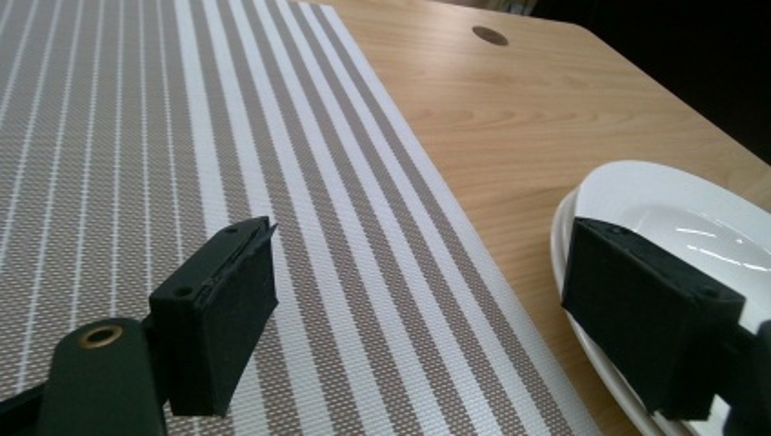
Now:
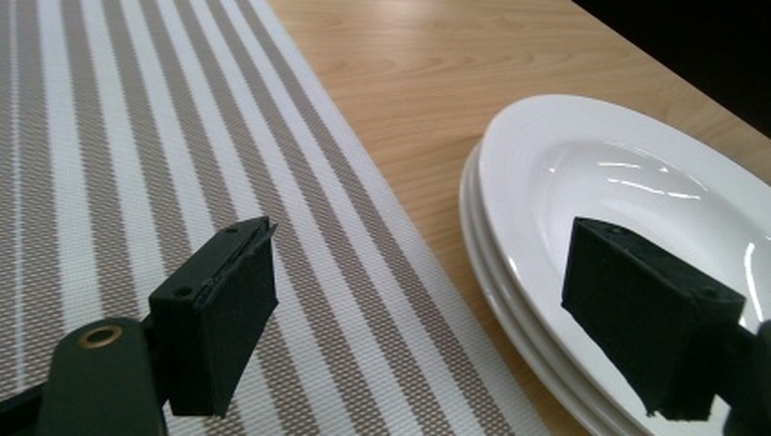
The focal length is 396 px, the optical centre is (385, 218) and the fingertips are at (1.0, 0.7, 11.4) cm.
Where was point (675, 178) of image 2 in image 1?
[750, 250]
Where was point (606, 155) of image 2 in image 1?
[684, 221]
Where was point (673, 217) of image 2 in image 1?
[749, 287]
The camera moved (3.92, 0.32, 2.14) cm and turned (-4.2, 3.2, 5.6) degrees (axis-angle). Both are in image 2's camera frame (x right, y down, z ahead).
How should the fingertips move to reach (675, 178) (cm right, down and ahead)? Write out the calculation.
Same point in image 1: (750, 250)
Lens distortion: small
Corrected for the turn = (750, 250) rotated by (4.2, -3.2, -5.6) degrees = (711, 187)
Shift in x = 711 − 675 = 36 px
Pixels from centre = 711 − 385 = 326 px
Depth = (focal length × move right − pixels from centre × move ahead) ÷ shift = (396 × 3.92 − 326 × 2.14) ÷ 36 = (1552.32 − 697.64) ÷ 36 = 854.68 ÷ 36 = 23.7 cm
Right of the camera = (x − centre x) × depth ÷ focal length = (675 − 385) × 23.7 ÷ 396 = 17.4 cm
Down from the camera = (y − centre y) × depth ÷ focal length = (178 − 218) × 23.7 ÷ 396 = -2.4 cm
Offset = (right, down, depth) − fingertips = (17.4, -2.4, 23.7) − (1.0, 0.7, 11.4) = (16.4, -3.1, 12.3) cm
Between the fingers? no
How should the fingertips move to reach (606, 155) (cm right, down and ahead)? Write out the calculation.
Same point in image 1: (684, 221)
Lens distortion: small
Corrected for the turn = (684, 221) rotated by (4.2, -3.2, -5.6) degrees = (649, 165)
Shift in x = 649 − 606 = 43 px
Pixels from centre = 649 − 385 = 264 px
Depth = (focal length × move right − pixels from centre × move ahead) ÷ shift = (396 × 3.92 − 264 × 2.14) ÷ 43 = (1552.32 − 564.96) ÷ 43 = 987.36 ÷ 43 = 23.0 cm
Right of the camera = (x − centre x) × depth ÷ focal length = (606 − 385) × 23.0 ÷ 396 = 12.8 cm
Down from the camera = (y − centre y) × depth ÷ focal length = (155 − 218) × 23.0 ÷ 396 = -3.7 cm
Offset = (right, down, depth) − fingertips = (12.8, -3.7, 23.0) − (1.0, 0.7, 11.4) = (11.8, -4.4, 11.6) cm
Between the fingers? no
